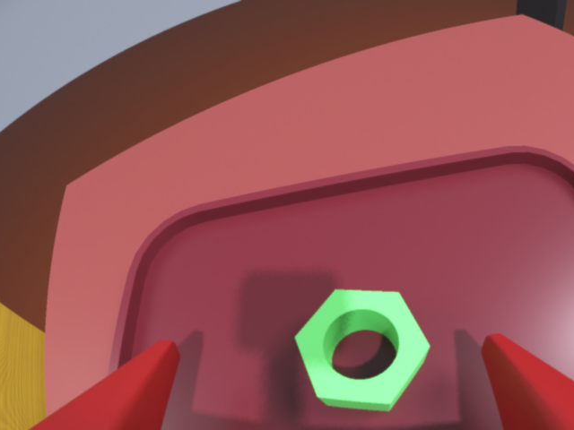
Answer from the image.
* **the tray at pixel (452, 272) camera depth:** 0.128 m
* **camera depth of the nut at pixel (347, 321):** 0.114 m
* **sensor-to-pixel (195, 237) distance:** 0.178 m
* **pixel (503, 101) z distance from camera:** 0.198 m
* **pixel (192, 155) depth:** 0.239 m
